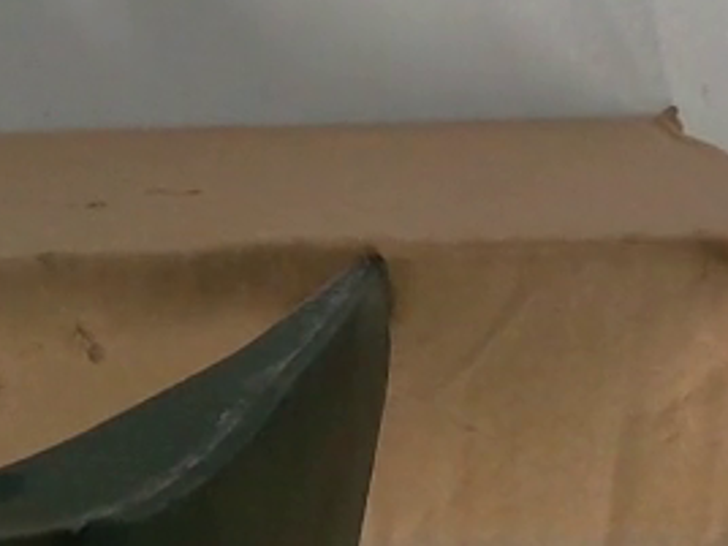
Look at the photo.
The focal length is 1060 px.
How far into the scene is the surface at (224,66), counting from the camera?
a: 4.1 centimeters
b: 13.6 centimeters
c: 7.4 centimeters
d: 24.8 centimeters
d: 24.8 centimeters

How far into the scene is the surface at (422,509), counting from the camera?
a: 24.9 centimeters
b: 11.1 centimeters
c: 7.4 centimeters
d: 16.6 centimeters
d: 16.6 centimeters

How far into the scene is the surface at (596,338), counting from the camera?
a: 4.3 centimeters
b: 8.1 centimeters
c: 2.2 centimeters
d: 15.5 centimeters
d: 15.5 centimeters

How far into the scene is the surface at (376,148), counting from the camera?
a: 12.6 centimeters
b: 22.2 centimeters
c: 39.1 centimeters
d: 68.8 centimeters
b: 22.2 centimeters

